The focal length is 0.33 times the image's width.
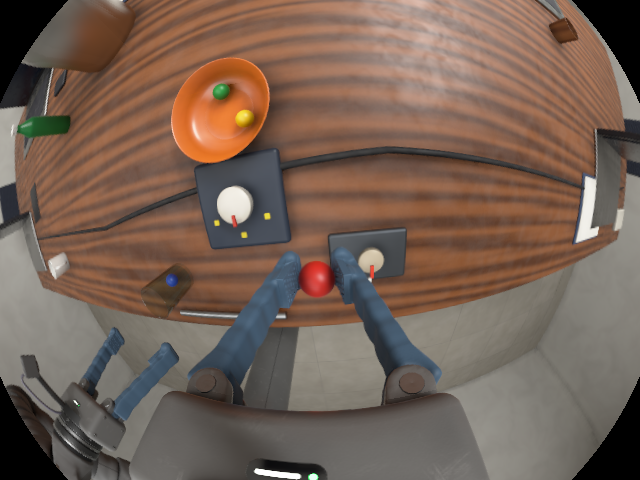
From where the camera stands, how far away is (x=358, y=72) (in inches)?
10.23

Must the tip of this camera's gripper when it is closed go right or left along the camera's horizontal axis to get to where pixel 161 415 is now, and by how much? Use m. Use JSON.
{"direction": "left", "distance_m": 0.047}

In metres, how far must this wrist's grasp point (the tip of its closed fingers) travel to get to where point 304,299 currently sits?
0.254

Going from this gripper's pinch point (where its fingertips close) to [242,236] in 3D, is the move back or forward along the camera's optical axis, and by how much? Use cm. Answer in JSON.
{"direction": "forward", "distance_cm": 16.6}

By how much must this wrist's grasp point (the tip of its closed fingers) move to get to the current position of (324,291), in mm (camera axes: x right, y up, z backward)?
(6, -16, 21)

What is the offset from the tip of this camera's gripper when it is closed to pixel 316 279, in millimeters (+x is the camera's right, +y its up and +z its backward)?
(0, -6, 24)

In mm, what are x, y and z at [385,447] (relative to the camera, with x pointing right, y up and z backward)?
(16, -49, -30)

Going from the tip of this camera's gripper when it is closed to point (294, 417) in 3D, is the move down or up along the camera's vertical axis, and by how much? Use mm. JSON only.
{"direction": "down", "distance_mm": 25}

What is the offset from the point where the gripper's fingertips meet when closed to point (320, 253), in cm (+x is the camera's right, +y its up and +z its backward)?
(0.4, -0.1, -19.7)

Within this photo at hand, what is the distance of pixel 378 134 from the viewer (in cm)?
29.8

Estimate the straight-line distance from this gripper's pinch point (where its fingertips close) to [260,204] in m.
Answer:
0.193

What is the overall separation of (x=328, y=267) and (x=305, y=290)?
0.082 feet

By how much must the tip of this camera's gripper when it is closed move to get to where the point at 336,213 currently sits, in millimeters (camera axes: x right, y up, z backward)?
(30, 67, -171)

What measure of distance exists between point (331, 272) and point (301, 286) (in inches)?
1.00

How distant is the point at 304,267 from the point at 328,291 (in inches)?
1.03

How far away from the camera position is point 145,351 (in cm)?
174.5

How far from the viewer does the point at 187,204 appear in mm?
343

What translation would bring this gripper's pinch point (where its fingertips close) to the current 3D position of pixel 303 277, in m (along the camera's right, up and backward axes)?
(-0.010, -0.005, 0.020)

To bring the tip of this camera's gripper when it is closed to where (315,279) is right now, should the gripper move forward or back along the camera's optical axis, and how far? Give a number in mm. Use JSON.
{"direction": "back", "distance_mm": 24}

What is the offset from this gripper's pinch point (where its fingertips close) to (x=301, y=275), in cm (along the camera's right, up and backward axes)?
(-1.1, -0.4, 1.8)
